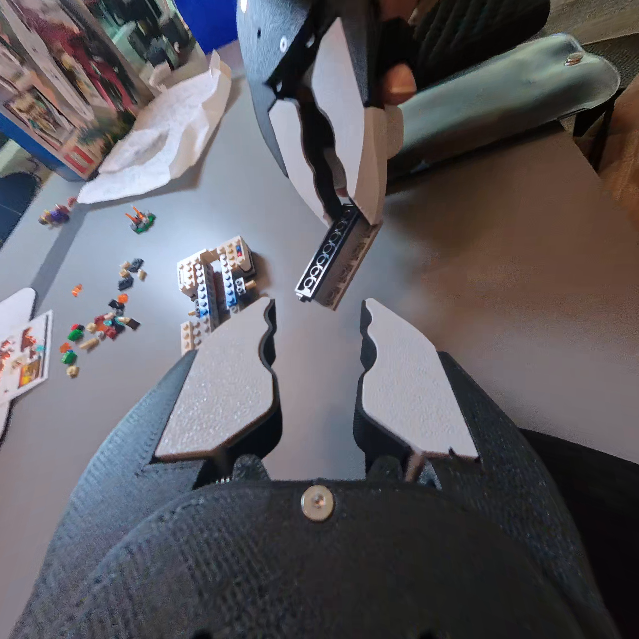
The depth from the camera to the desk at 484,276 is 0.174 meters.
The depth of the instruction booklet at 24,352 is 0.293 meters.
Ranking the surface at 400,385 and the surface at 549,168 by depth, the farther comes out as the surface at 549,168.
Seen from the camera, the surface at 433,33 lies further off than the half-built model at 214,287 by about 0.037 meters.
